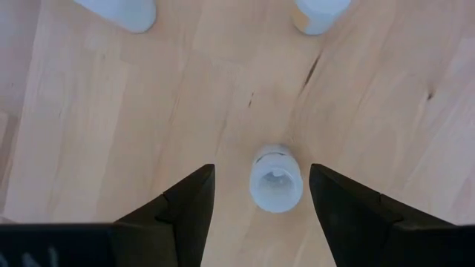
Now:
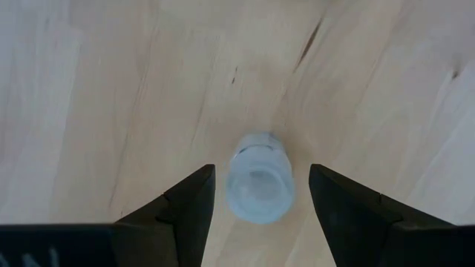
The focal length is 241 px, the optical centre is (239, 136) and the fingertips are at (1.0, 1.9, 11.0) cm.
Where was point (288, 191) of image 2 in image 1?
[297, 188]
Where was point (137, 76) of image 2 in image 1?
[171, 100]
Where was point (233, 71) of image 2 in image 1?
[250, 96]
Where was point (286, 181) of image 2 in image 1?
[296, 180]
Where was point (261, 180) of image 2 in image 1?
[276, 178]
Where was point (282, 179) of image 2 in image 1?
[292, 178]
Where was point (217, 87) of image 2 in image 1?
[237, 108]
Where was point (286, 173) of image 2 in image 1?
[295, 174]
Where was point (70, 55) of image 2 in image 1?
[119, 83]
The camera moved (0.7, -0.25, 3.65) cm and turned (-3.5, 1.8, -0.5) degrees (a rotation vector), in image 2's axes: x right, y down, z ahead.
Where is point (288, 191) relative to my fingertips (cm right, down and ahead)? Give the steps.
Match in image 1: (297, 188)
Lens distortion: small
Without the rotation = (297, 188) rotated by (3.5, -1.8, 0.5) degrees = (288, 173)
Shift in y = 173 - 191 = -18 px
Pixels from centre = 173 - 136 = 37 px
Depth = (focal length · move down - pixels from centre · move ahead) / shift = (241 · (-0.25) - 37 · 3.65) / (-18) = (-60.25 - 135.05) / (-18) = -195.3 / (-18) = 10.9 cm
Right of the camera = (x - centre x) · depth / focal length = (288 - 239) · 10.9 / 241 = 2.2 cm
Down from the camera = (y - centre y) · depth / focal length = (191 - 136) · 10.9 / 241 = 2.5 cm
Offset = (right, down, depth) - fingertips = (2.2, 2.5, 10.9) - (1.0, 1.9, 11.0) = (1.2, 0.6, -0.1) cm
Would closing now pinch that exact spot? yes
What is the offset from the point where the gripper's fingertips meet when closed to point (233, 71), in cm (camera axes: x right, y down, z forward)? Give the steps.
Match in image 1: (250, 96)
Lens distortion: small
Without the rotation = (250, 96) rotated by (3.5, -1.8, 0.5) degrees = (243, 81)
Shift in x = 243 - 233 = 10 px
Pixels from centre = 243 - 239 = 4 px
Depth = (focal length · move right - pixels from centre · move ahead) / shift = (241 · 0.7 - 4 · 3.65) / 10 = (168.7 - 14.6) / 10 = 154.1 / 10 = 15.4 cm
Right of the camera = (x - centre x) · depth / focal length = (233 - 239) · 15.4 / 241 = -0.4 cm
Down from the camera = (y - centre y) · depth / focal length = (71 - 136) · 15.4 / 241 = -4.2 cm
Offset = (right, down, depth) - fingertips = (-0.4, -4.2, 15.4) - (1.0, 1.9, 11.0) = (-1.4, -6.1, 4.4) cm
Would closing now pinch that exact spot? no
